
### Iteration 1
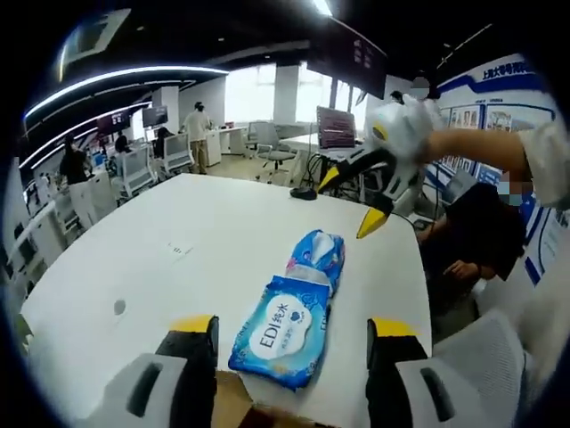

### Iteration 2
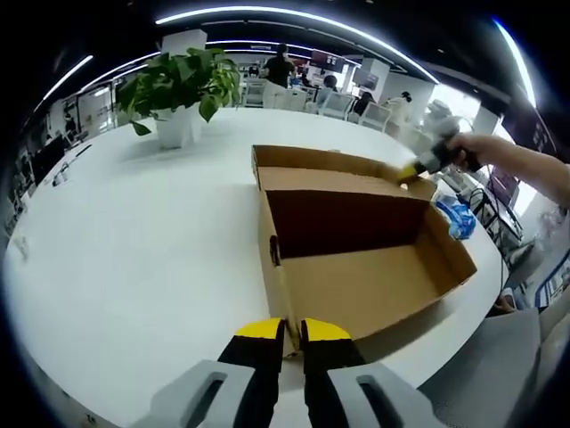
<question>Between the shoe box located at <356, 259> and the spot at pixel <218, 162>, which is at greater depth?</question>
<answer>spot at pixel <218, 162></answer>
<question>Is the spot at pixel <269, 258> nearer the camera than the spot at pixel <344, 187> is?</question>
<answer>yes</answer>
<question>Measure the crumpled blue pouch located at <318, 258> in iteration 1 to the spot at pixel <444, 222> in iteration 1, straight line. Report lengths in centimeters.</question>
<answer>91.1</answer>
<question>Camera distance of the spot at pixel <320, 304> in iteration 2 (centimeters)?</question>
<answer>19.5</answer>
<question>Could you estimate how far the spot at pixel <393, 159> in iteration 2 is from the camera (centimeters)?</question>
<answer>67.2</answer>
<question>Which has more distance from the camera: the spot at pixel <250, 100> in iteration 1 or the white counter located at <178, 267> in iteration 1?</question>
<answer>spot at pixel <250, 100> in iteration 1</answer>
